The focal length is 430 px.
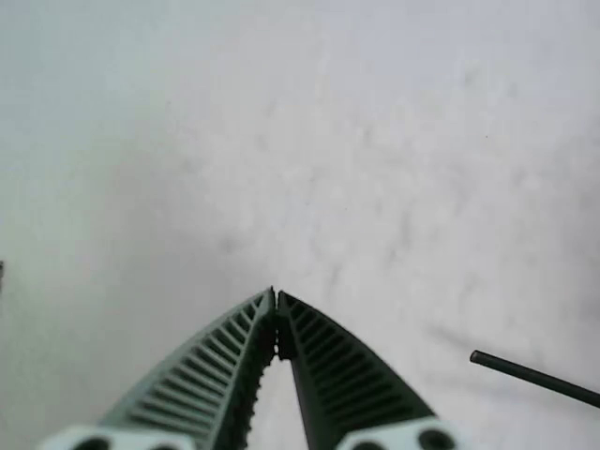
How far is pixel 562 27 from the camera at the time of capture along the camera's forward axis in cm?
17.7

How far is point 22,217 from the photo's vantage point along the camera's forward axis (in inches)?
7.74

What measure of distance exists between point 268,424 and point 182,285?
0.212 ft

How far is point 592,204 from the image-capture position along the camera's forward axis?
0.163m

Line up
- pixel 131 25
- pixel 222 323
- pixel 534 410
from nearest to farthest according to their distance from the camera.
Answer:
1. pixel 222 323
2. pixel 534 410
3. pixel 131 25

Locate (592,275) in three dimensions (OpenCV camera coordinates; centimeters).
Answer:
(11.2, 2.1, 15.8)

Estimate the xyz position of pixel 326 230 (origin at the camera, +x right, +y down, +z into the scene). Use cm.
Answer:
(1.5, 0.4, 17.5)

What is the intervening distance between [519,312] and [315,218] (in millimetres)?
84

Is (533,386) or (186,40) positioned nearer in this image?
(533,386)

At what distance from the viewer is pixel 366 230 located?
17.3 centimetres

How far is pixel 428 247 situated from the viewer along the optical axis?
0.168 metres

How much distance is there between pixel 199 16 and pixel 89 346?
15.7cm

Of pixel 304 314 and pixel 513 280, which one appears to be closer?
pixel 304 314

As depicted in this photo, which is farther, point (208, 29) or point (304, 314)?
point (208, 29)

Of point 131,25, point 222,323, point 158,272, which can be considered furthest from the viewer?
point 131,25

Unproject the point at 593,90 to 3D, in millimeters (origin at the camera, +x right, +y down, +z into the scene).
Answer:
(122, -52, 171)

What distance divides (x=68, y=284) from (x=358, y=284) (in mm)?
125

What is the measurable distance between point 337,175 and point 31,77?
0.160 meters

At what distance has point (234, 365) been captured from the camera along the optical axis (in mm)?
96

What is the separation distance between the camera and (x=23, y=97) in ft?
0.688

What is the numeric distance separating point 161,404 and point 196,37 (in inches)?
6.76

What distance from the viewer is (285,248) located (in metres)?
0.176

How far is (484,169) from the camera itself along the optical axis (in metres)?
0.171
